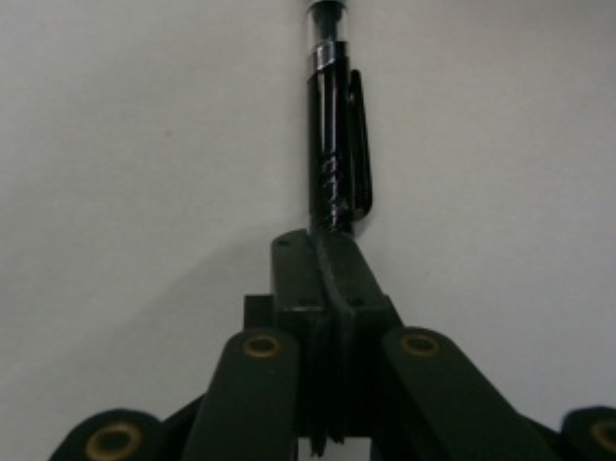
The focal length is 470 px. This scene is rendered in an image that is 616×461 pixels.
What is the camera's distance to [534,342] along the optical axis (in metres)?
0.119

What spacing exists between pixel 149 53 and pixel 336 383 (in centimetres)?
10.3

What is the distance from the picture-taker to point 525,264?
0.125 metres

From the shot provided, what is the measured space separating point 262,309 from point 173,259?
0.036 meters

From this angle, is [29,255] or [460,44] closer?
[29,255]

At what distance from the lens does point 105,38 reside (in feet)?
0.420

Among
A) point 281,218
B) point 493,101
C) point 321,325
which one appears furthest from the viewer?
point 493,101

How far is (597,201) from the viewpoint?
0.135 m

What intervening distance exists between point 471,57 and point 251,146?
0.072 meters

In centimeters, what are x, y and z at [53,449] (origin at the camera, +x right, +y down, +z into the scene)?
(-5.4, 4.6, 9.5)

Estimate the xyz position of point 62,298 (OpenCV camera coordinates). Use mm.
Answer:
(-57, 16, 105)

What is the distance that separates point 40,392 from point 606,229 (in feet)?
0.481

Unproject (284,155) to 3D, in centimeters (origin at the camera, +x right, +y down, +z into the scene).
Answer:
(-0.7, -2.0, 12.5)

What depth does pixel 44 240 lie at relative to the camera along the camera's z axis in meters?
0.108

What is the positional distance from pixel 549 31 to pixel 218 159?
111 millimetres

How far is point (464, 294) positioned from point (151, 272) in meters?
0.077

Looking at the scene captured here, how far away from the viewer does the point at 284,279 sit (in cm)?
8.2

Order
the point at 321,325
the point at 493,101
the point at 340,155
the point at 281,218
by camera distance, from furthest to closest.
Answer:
the point at 493,101, the point at 281,218, the point at 340,155, the point at 321,325

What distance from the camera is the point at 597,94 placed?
14.7cm

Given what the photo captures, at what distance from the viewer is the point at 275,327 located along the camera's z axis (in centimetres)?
7.6

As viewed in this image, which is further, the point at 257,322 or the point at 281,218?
the point at 281,218

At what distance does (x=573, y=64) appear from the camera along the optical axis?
0.490 feet

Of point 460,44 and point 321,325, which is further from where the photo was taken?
point 460,44
